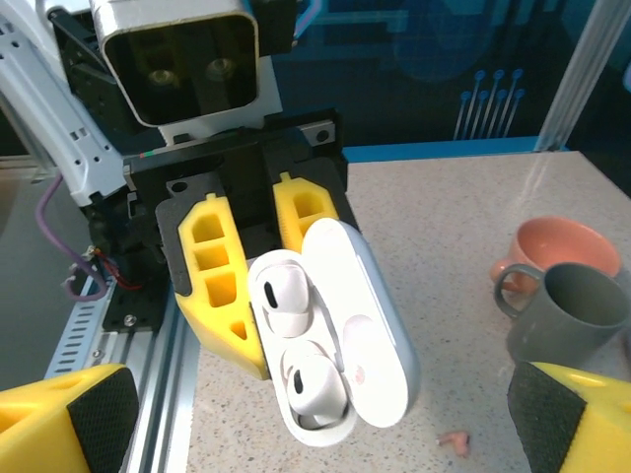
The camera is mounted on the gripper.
From the camera's view, to catch the matte grey mug before it topples sideways into the small white earbud near [283, 285], put the support on its right or left side? Left.
If the rule is 'grab the matte grey mug unless it is farther from the camera than the small white earbud near [283, 285]', should the matte grey mug be grabbed? No.
From the camera's view, which side of the matte grey mug should I push, right or left, to slide it toward the small white earbud near [283, 285]? Right.
Towing the matte grey mug and the small white earbud near [283, 285] away from the lens together, is the small white earbud near [283, 285] the trailing one? Yes.
